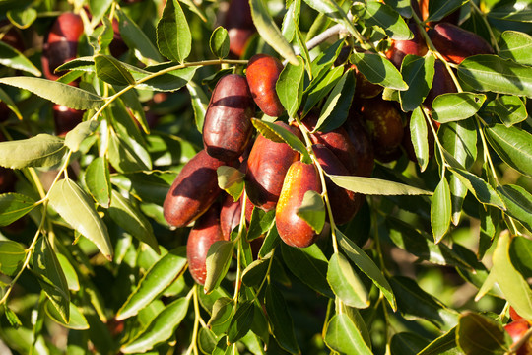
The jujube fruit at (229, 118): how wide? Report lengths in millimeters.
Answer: 18
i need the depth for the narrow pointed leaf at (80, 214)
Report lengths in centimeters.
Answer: 32
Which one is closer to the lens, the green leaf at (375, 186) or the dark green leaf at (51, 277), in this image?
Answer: green leaf
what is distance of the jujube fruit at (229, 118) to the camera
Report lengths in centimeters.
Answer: 33
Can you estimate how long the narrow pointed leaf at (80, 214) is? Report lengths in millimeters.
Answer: 35
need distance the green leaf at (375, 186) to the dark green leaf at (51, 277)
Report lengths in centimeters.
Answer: 14
